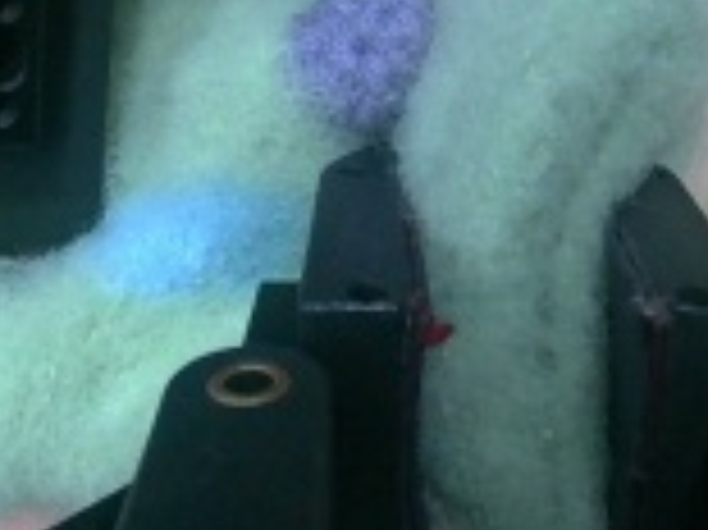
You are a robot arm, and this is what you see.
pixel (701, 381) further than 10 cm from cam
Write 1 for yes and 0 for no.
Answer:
0
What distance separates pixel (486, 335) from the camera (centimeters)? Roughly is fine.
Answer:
8 cm
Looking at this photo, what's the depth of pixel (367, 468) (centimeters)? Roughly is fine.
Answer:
8 cm
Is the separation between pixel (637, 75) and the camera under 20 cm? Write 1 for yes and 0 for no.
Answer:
1
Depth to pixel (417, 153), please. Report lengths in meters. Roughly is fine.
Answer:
0.09 m
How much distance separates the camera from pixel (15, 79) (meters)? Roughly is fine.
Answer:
0.10 m
